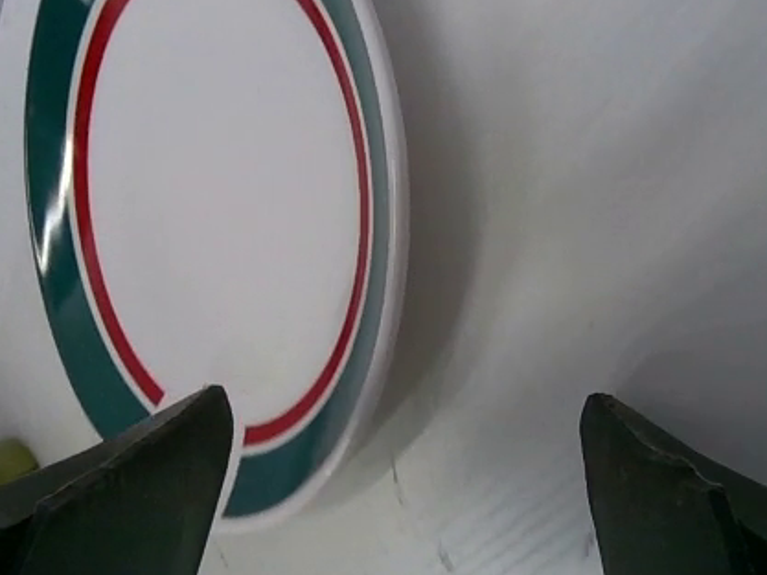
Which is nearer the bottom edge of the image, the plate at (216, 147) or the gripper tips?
The gripper tips
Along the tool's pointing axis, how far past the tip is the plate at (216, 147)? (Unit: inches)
4.1
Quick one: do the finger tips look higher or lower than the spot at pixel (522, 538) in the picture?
Higher
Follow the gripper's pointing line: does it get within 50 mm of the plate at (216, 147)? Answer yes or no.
No
